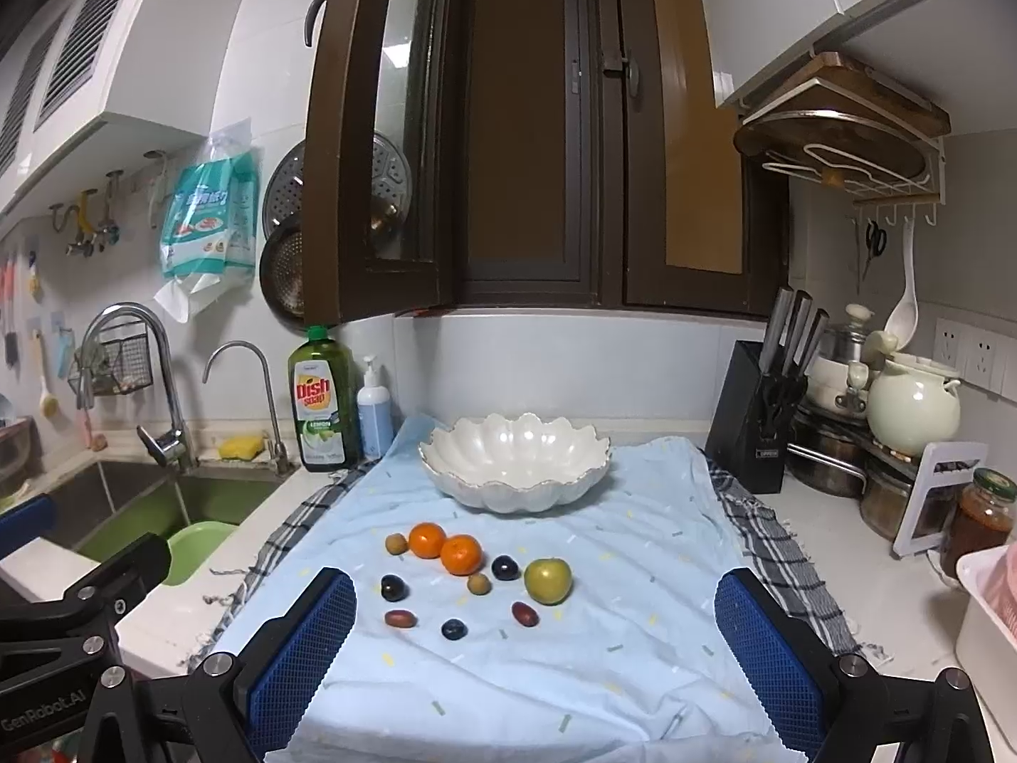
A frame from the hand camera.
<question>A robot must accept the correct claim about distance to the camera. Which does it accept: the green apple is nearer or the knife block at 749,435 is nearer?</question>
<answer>the green apple is nearer</answer>
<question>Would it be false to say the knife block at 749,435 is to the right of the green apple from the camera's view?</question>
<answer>no</answer>
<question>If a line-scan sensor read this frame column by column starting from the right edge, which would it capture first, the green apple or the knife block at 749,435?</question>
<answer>the knife block</answer>
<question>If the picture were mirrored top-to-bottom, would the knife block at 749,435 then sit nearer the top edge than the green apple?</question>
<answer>no</answer>
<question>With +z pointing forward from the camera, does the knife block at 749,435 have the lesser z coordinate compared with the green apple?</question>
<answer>no</answer>
